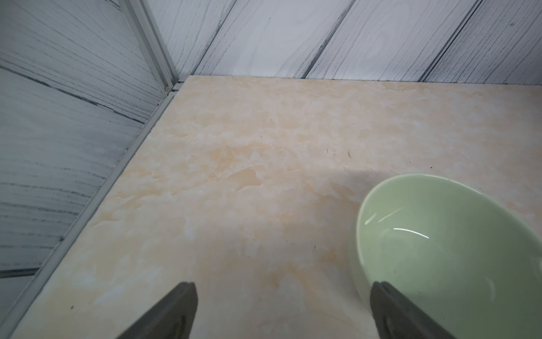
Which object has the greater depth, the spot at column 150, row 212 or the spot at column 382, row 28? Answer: spot at column 382, row 28
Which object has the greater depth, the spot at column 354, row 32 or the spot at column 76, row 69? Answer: spot at column 354, row 32
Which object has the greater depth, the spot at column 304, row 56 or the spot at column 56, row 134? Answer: spot at column 304, row 56
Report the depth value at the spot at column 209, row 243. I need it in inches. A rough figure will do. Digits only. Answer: 7
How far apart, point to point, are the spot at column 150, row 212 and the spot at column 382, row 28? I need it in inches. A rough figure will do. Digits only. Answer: 16
